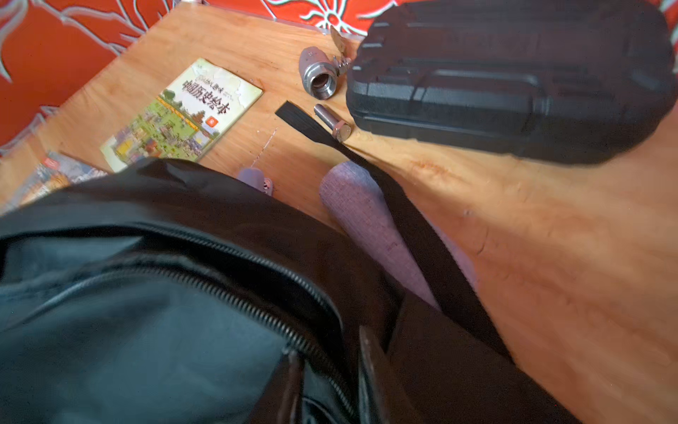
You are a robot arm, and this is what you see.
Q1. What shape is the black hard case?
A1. A long box with rounded corners

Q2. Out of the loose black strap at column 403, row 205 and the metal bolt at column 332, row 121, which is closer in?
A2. The loose black strap.

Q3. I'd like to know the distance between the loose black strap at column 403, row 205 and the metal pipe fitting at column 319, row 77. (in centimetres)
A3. 20.6 centimetres

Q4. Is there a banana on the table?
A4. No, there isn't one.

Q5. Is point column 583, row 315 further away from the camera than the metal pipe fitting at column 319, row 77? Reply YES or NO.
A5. NO.

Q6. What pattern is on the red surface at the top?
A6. It has pale, flower-like line designs.

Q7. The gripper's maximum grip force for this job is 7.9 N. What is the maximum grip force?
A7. The maximum grip force is 7.9 N.

